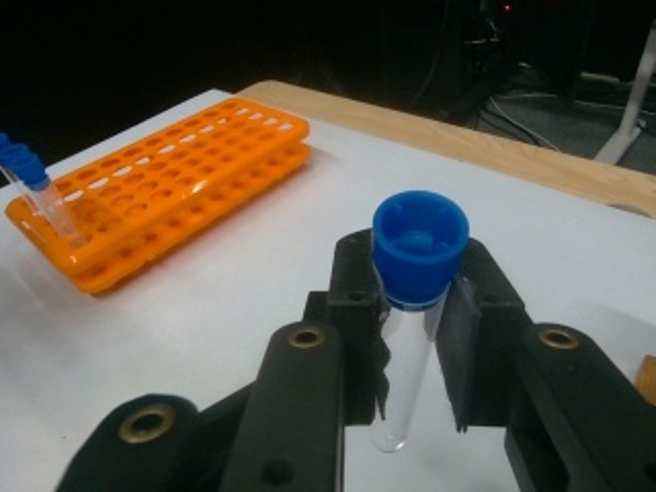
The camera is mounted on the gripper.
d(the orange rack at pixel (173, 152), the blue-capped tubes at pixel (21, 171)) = 15 cm.
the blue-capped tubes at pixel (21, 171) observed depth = 29 cm.
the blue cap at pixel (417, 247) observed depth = 8 cm.
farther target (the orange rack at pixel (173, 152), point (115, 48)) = Point (115, 48).
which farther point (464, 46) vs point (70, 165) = Point (464, 46).
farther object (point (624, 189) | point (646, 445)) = Point (624, 189).
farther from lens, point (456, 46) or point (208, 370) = Point (456, 46).
